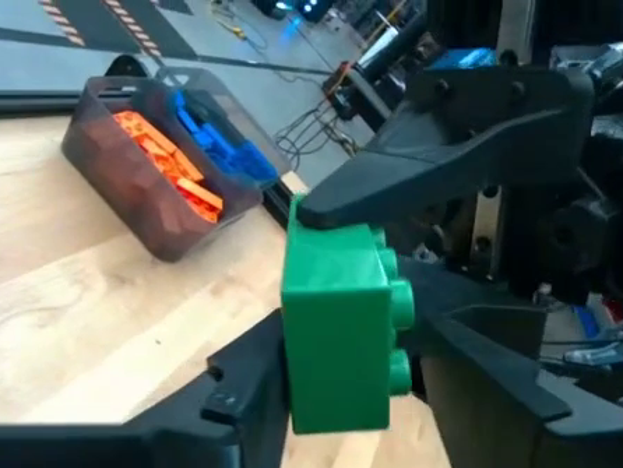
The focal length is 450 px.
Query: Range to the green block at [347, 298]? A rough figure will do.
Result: The depth is 8 centimeters.
